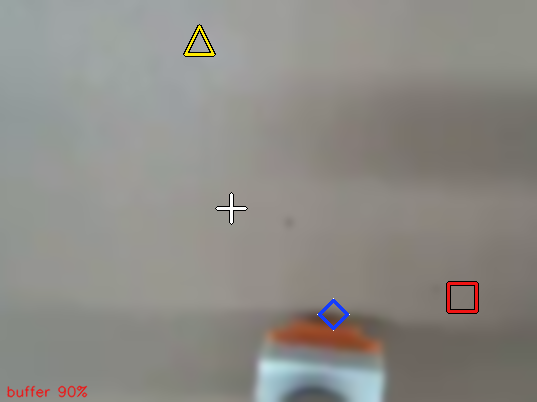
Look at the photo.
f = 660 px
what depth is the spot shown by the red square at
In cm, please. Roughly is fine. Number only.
23
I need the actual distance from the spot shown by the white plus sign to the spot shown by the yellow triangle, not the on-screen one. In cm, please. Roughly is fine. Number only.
6
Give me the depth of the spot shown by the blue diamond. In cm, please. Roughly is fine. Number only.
23
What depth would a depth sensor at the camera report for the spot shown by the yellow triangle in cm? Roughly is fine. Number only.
22
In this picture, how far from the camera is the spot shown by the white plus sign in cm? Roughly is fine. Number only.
23
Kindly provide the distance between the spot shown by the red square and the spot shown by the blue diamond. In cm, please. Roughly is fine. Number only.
5
